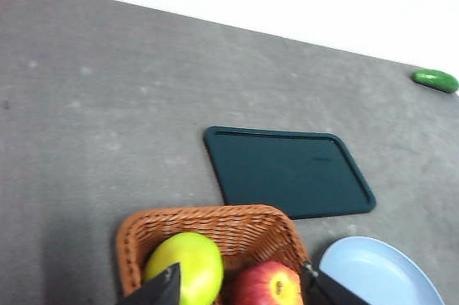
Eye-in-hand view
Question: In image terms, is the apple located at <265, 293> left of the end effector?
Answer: Nope

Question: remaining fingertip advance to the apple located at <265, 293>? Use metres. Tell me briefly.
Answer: About 0.17 metres.

